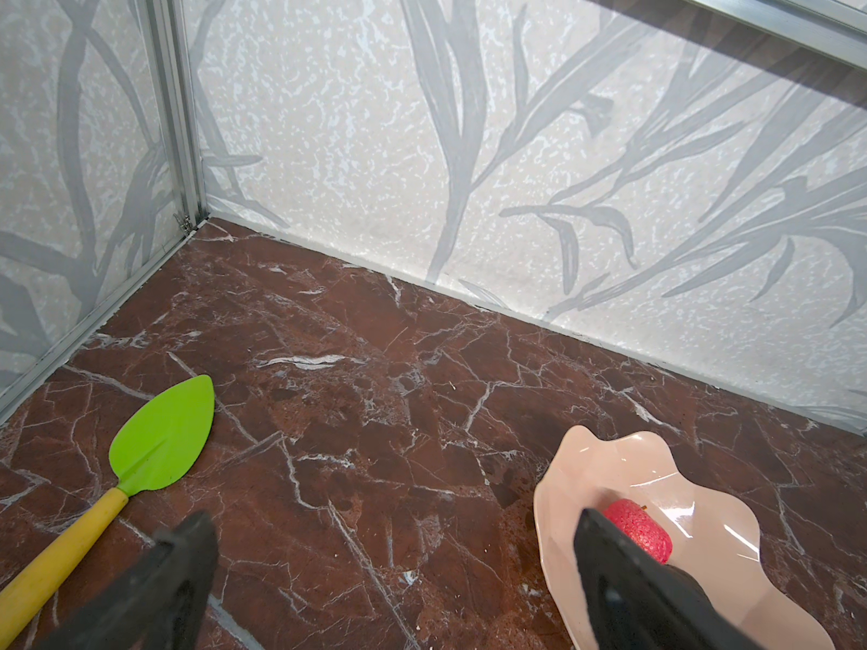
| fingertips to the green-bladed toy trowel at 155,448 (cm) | 31 |
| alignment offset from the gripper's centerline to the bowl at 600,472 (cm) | right by 22 / down by 22 |
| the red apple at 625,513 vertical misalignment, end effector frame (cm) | down by 22 |
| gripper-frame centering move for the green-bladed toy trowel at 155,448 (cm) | left by 21 / down by 15 |
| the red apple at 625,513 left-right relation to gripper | right |
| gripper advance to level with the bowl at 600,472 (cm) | 22 |
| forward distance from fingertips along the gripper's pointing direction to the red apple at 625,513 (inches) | 7 |
